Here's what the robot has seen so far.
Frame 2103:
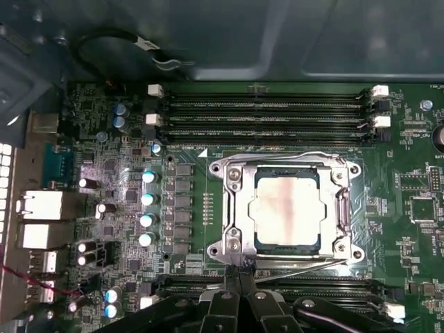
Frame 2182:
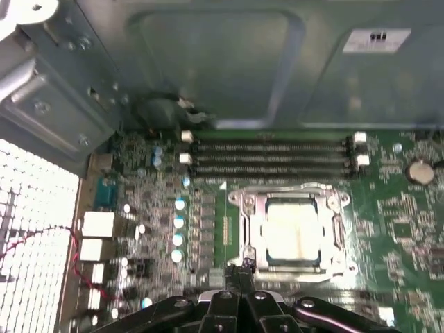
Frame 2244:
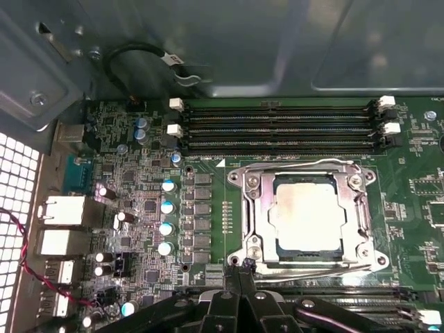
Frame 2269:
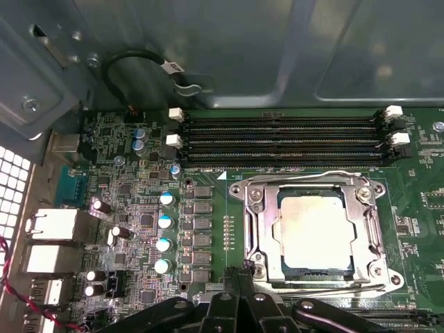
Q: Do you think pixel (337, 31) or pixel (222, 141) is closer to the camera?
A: pixel (337, 31)
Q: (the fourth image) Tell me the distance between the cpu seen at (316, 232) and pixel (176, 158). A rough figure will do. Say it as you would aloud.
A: ten centimetres
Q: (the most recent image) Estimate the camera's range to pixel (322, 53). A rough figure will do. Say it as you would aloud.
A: sixteen centimetres
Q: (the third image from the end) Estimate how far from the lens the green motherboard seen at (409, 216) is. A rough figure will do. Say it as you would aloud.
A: twenty-three centimetres
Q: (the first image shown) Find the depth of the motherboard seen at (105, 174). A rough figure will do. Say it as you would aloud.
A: nineteen centimetres
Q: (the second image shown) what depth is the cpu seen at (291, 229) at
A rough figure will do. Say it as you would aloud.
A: twenty-two centimetres
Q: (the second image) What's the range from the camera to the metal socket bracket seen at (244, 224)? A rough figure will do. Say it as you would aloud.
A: twenty-three centimetres
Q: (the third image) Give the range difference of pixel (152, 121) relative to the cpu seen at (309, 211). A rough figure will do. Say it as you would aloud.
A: three centimetres
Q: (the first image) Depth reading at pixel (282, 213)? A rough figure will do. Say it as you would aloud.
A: eighteen centimetres
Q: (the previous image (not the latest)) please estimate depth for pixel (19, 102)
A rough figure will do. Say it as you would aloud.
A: thirteen centimetres
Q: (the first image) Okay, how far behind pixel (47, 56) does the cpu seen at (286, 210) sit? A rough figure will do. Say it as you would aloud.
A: three centimetres
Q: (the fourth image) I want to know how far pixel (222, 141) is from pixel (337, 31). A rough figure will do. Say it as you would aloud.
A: ten centimetres
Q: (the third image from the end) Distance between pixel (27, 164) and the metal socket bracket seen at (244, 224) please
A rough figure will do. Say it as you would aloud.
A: sixteen centimetres
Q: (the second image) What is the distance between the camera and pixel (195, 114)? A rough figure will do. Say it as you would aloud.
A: twenty-four centimetres
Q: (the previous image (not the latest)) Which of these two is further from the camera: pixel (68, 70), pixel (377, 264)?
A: pixel (377, 264)
